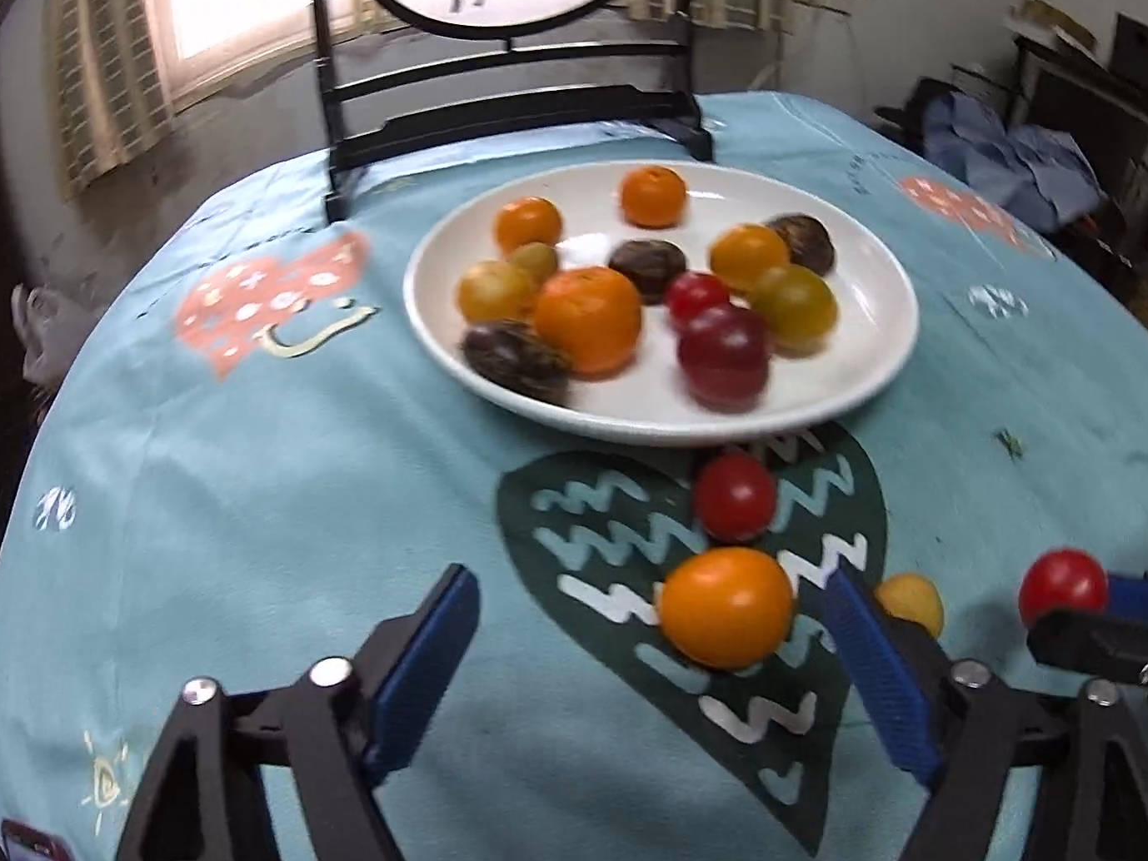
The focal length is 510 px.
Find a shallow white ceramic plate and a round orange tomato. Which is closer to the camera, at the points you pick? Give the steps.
Shallow white ceramic plate: at (883, 302), depth ~ 24.2 cm
Round orange tomato: at (726, 606), depth ~ 13.0 cm
Compare the depths: 13.0 < 24.2
Closer to the camera: round orange tomato
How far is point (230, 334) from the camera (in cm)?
23.3
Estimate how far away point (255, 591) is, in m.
0.143
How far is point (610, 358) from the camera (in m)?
0.204
